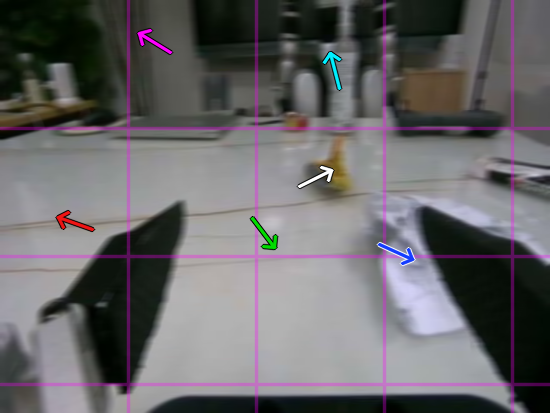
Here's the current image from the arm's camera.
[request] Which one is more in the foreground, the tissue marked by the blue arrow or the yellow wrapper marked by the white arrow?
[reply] the tissue
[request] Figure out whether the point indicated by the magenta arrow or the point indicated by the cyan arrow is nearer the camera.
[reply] the point indicated by the cyan arrow
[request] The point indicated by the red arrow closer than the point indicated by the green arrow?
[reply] no
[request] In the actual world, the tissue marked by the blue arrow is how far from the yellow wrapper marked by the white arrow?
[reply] about 184mm
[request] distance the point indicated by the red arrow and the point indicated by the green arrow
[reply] about 300mm
